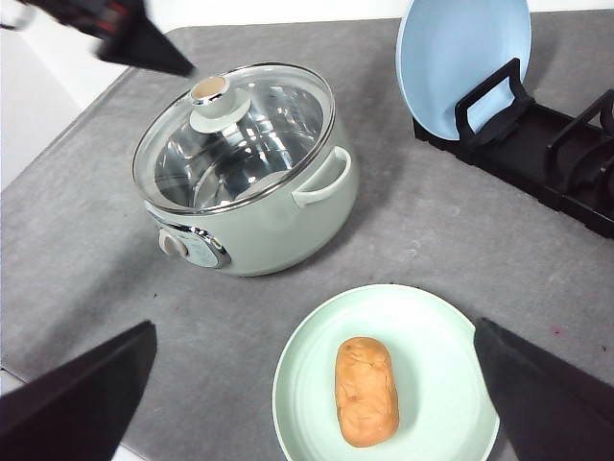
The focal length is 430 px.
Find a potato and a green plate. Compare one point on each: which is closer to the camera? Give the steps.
Potato: at (366, 390), depth: about 35.7 cm
Green plate: at (307, 385), depth: about 41.9 cm
Comparison: 35.7 < 41.9
Answer: potato
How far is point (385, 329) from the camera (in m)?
0.432
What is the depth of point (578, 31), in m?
0.633
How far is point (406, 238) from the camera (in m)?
0.499
